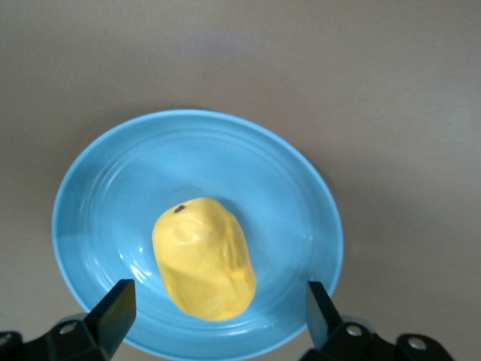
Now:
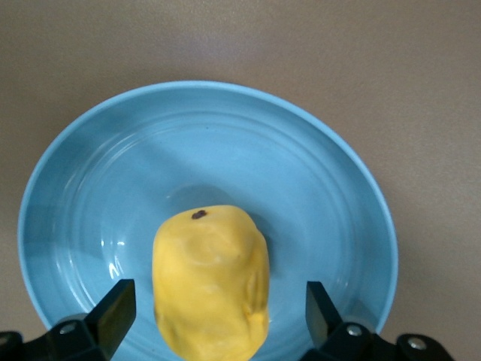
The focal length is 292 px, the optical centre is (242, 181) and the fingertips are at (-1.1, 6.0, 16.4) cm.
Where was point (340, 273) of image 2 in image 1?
[305, 230]
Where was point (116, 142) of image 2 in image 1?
[109, 168]
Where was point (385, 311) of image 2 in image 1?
[340, 256]
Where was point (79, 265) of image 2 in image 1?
[103, 262]
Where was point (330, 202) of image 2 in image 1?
[282, 178]
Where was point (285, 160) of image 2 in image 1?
[240, 154]
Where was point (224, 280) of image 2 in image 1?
[204, 251]
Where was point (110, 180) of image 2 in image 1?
[112, 197]
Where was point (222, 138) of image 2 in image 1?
[188, 147]
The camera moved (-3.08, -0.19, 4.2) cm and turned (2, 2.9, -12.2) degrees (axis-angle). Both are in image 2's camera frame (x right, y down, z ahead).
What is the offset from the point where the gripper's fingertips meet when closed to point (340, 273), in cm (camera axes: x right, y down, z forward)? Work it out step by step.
Same point in image 1: (305, 230)
Lens distortion: small
Without the rotation = (305, 230) rotated by (-2, -2.9, 12.2) degrees = (277, 251)
Parallax in x = 277 − 340 = -63 px
Pixels from centre = 277 − 242 = 35 px
Depth = (focal length × move right − pixels from centre × move ahead) / parallax = (292 × (-3.08) − 35 × 4.2) / (-63) = (-899.36 − 147) / (-63) = -1046.36 / (-63) = 16.6 cm
Right of the camera = (x − centre x) × depth / focal length = (340 − 242) × 16.6 / 292 = 5.6 cm
Down from the camera = (y − centre y) × depth / focal length = (273 − 181) × 16.6 / 292 = 5.2 cm
From the fingertips = (right, down, depth) − fingertips = (5.6, 5.2, 16.6) − (-1.1, 6.0, 16.4) = (6.7, -0.8, 0.2) cm
Between the fingers? no
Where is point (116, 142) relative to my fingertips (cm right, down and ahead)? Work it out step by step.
Same point in image 1: (109, 168)
Lens distortion: small
Without the rotation = (109, 168) rotated by (-2, -2.9, 12.2) degrees = (96, 148)
Parallax in x = 96 − 116 = -20 px
Pixels from centre = 96 − 242 = -146 px
Depth = (focal length × move right − pixels from centre × move ahead) / parallax = (292 × (-3.08) − (-146) × 4.2) / (-20) = (-899.36 − (-613.2)) / (-20) = -286.16 / (-20) = 14.3 cm
Right of the camera = (x − centre x) × depth / focal length = (116 − 242) × 14.3 / 292 = -6.2 cm
Down from the camera = (y − centre y) × depth / focal length = (142 − 181) × 14.3 / 292 = -1.9 cm
From the fingertips = (right, down, depth) − fingertips = (-6.2, -1.9, 14.3) − (-1.1, 6.0, 16.4) = (-5.1, -7.9, -2.1) cm
Between the fingers? no
